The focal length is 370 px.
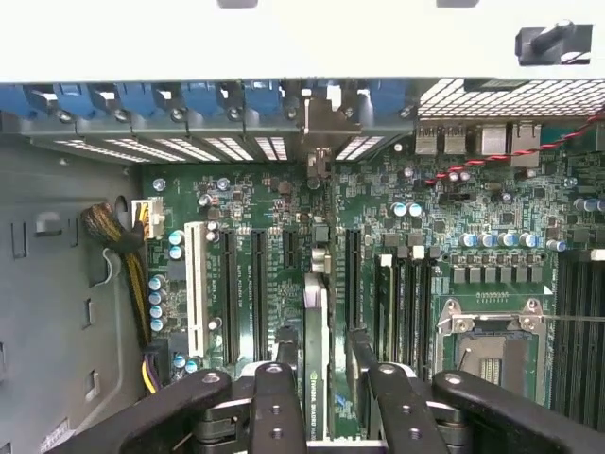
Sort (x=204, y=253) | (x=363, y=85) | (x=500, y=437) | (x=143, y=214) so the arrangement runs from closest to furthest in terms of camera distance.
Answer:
(x=500, y=437)
(x=363, y=85)
(x=143, y=214)
(x=204, y=253)

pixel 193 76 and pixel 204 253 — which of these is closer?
pixel 193 76

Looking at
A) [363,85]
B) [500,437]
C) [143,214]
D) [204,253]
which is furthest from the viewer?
[204,253]

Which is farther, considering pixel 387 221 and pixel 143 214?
pixel 387 221

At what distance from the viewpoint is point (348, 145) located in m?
0.171

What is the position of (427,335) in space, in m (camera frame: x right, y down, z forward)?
(0.085, 0.069, 0.249)

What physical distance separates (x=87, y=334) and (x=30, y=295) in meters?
0.049

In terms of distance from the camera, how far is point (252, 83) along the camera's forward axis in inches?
4.52

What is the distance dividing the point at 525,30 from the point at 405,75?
3.2 centimetres

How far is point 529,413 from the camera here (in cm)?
8.3

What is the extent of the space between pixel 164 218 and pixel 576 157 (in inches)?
10.72

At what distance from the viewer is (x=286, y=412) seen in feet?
0.269

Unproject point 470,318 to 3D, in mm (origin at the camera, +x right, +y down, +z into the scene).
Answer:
(112, 58, 246)

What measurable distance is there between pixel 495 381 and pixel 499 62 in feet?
0.758

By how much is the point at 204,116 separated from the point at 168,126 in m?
0.014

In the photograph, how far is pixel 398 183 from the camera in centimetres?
24.3

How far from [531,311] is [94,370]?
0.273 m

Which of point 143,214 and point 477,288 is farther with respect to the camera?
point 477,288

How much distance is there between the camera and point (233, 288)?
0.245 m

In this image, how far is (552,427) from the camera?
78mm

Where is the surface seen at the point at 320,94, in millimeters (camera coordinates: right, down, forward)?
(7, -49, 133)

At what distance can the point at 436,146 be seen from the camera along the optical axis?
0.743 ft

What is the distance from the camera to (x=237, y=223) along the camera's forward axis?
243mm
